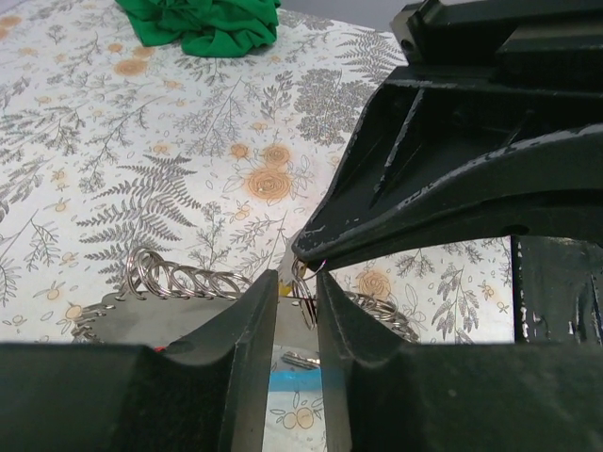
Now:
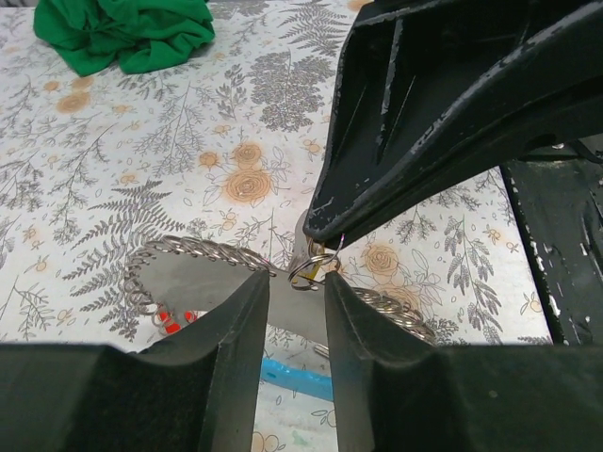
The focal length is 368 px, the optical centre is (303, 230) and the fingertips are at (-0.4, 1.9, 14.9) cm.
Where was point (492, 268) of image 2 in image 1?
[477, 322]
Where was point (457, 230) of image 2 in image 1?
[454, 277]
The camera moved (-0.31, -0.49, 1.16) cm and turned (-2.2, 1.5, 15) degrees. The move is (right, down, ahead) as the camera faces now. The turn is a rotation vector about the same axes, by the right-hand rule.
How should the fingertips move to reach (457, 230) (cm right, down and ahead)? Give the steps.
Match in image 1: (454, 277)
Lens distortion: small
Without the rotation = (454, 277) rotated by (2.2, -1.5, -15) degrees = (448, 224)
Disparity in x = 448 − 457 = -9 px, too small to triangulate
Depth by eye ≈ 30.2 cm
Right of the camera = (x − centre x) × depth ÷ focal length = (457 − 303) × 30.2 ÷ 368 = 12.6 cm
Down from the camera = (y − centre y) × depth ÷ focal length = (230 − 230) × 30.2 ÷ 368 = 0.0 cm
From the fingertips = (right, down, depth) − fingertips = (12.6, 0.0, 30.2) − (-0.4, 1.9, 14.9) = (13.0, -1.9, 15.3) cm
Between the fingers? no
